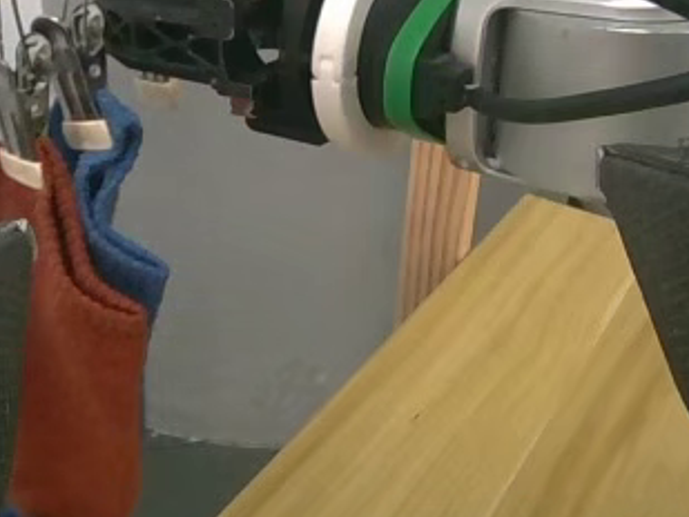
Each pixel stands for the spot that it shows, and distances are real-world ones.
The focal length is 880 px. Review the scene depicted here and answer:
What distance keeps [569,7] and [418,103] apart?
47mm

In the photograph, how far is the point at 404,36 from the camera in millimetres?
235

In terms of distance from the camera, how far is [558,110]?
0.205m

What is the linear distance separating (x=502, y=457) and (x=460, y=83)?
29.4cm

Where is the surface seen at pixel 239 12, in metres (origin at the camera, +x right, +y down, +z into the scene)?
(-0.030, -0.072, 0.248)

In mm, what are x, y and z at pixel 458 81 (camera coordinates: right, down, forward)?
(29, -46, 226)

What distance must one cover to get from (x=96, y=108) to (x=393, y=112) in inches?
3.64

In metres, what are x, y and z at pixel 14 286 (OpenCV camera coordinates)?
(-0.038, 0.003, 0.098)

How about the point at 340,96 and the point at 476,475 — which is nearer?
the point at 340,96

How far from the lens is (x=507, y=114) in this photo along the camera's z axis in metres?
0.218

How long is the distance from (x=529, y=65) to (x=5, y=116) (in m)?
0.148

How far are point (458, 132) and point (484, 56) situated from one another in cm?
2.2

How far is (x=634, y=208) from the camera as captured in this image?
0.105m

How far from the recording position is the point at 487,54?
0.224 meters

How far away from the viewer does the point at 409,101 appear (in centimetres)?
23.8

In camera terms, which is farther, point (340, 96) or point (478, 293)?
point (478, 293)

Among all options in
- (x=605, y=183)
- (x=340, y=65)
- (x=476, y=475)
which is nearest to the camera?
(x=605, y=183)

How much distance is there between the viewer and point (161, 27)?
0.863 feet

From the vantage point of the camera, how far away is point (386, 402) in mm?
502

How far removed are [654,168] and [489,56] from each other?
0.132 metres

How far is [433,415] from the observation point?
1.633ft

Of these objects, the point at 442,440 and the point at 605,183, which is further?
the point at 442,440

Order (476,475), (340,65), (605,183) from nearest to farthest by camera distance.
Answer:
(605,183)
(340,65)
(476,475)
